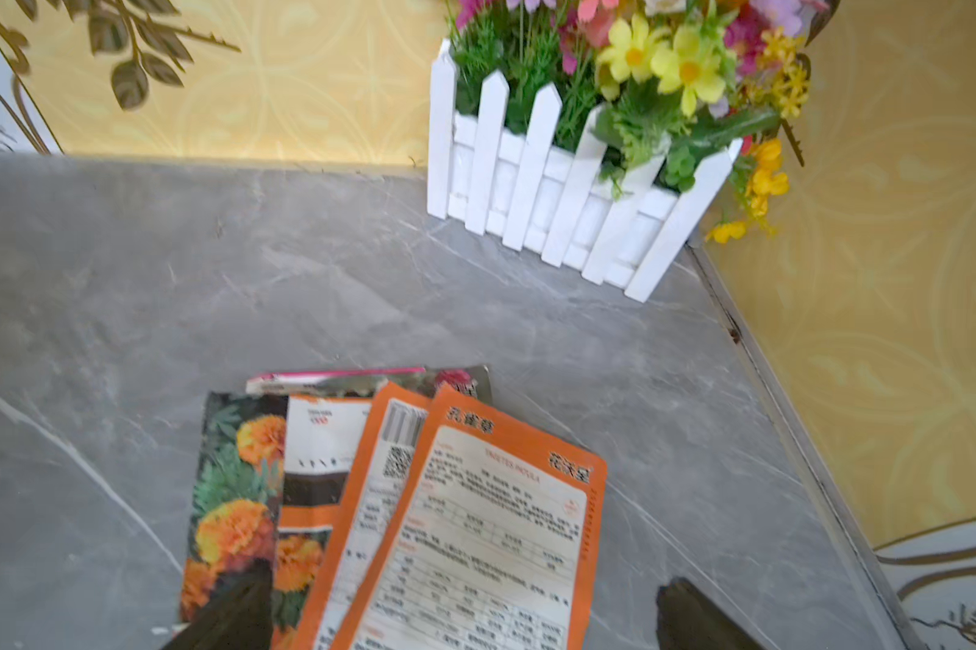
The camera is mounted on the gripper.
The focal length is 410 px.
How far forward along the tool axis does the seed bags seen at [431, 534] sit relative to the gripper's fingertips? ~9.0 cm
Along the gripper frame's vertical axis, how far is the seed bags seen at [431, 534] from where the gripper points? 7.9 cm down
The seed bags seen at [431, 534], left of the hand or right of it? left
